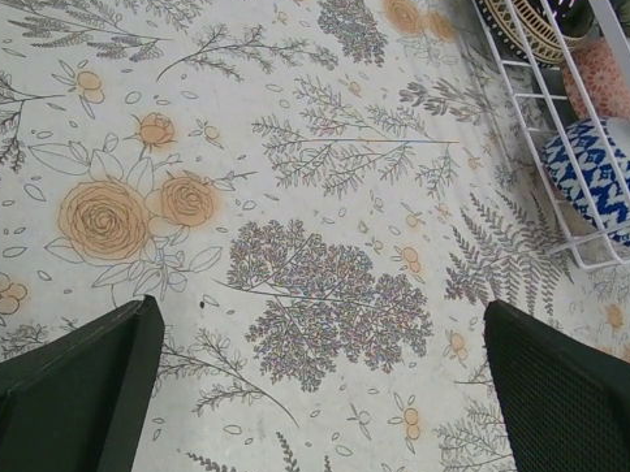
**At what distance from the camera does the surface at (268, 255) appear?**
291 mm

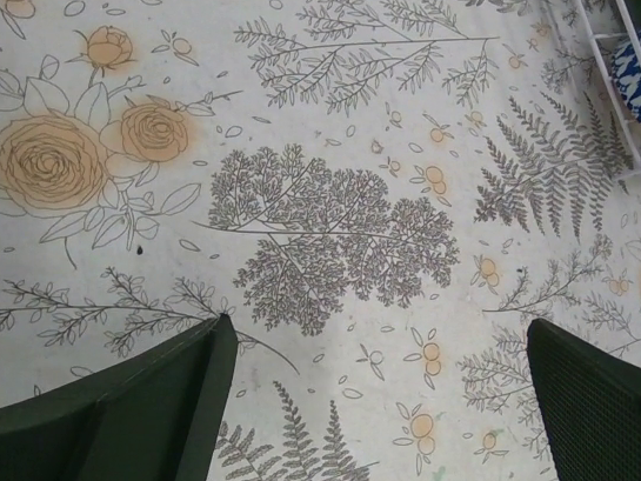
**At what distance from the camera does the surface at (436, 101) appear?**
287 mm

